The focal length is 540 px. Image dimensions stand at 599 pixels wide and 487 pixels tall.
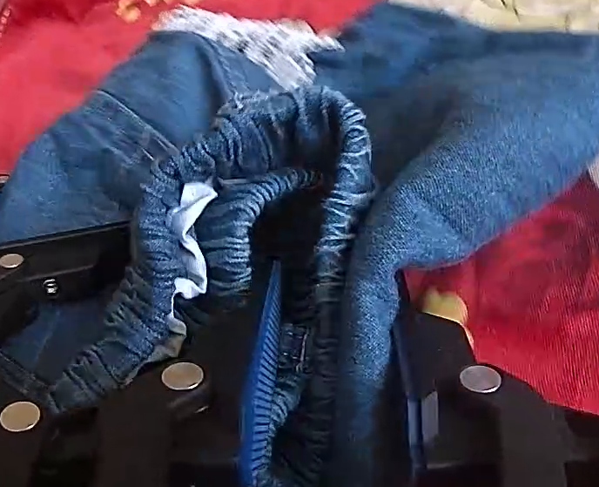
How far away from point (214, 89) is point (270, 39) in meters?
0.034

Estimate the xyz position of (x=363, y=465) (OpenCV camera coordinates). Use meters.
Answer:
(0.011, 0.040, 0.090)

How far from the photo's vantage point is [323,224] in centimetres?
10.6

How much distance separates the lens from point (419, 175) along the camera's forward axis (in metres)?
0.105

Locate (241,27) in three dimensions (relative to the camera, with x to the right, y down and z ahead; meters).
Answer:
(-0.022, -0.077, 0.180)

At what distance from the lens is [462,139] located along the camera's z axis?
0.108m

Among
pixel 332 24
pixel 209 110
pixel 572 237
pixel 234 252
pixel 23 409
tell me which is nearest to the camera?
pixel 23 409

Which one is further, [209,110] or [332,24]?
[332,24]

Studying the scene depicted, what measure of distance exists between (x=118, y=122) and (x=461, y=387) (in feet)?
0.423

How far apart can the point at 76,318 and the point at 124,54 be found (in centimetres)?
21.3

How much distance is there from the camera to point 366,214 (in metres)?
0.106

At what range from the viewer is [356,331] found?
9.4cm

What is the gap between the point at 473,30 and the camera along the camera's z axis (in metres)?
0.165

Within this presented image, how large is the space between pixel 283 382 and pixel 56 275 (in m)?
0.071

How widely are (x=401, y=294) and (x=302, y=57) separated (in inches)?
3.99

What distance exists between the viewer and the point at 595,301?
0.120 meters

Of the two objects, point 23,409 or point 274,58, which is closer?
point 23,409

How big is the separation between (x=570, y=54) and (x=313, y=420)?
0.118 metres

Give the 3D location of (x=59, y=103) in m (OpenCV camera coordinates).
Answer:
(-0.152, -0.082, 0.303)

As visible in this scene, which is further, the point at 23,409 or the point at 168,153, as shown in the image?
the point at 168,153

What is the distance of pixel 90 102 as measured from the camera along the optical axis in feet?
0.544

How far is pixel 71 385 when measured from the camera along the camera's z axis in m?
0.118

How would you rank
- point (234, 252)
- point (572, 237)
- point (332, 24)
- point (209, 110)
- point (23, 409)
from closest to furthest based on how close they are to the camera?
point (23, 409) < point (234, 252) < point (572, 237) < point (209, 110) < point (332, 24)
